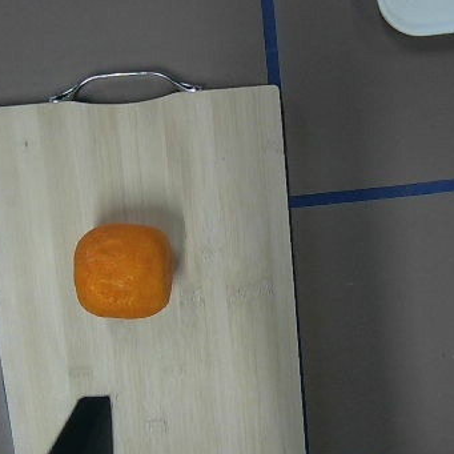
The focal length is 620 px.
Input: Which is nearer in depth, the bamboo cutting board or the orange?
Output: orange
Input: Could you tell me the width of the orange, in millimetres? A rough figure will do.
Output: 68
